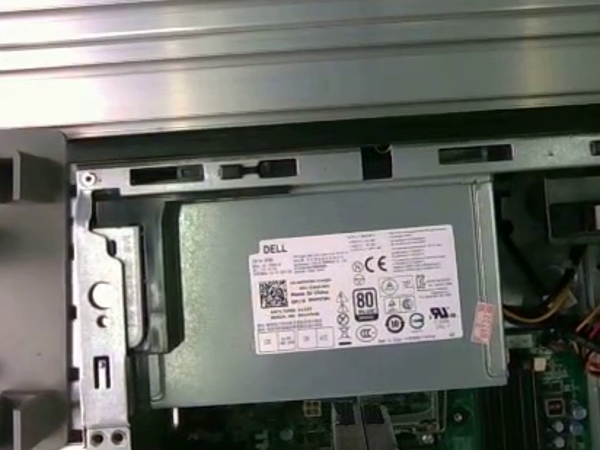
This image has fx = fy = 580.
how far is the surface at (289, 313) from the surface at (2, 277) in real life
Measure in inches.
9.7 in.
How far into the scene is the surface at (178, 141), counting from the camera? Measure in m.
0.209 m.
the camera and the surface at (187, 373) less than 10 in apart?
Yes.
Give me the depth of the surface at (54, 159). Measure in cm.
37.6 cm.
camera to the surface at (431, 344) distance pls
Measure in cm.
21.6 cm.
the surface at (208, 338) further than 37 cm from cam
No.
